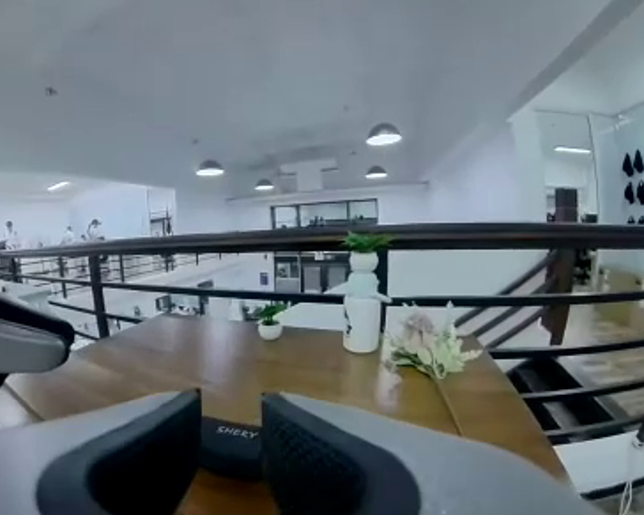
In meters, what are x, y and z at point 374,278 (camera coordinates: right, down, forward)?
(0.114, 0.045, 0.602)

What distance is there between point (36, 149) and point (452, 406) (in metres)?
4.37

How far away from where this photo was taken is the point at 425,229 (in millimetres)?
773

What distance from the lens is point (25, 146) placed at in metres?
1.82

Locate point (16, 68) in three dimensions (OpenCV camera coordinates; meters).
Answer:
(-3.026, -2.191, 1.259)

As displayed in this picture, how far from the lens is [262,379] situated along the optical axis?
473 mm

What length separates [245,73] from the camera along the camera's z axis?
3035mm

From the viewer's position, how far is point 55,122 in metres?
2.02

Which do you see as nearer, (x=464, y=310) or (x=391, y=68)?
(x=464, y=310)

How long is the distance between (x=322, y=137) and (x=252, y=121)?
1.40m

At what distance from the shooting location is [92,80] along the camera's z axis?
2.16m

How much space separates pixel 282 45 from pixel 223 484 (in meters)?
3.69

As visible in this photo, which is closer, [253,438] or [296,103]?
[253,438]

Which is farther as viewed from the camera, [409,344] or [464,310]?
[464,310]

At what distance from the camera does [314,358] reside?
568mm

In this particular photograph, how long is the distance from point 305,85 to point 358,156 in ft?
7.70

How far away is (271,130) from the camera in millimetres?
4517
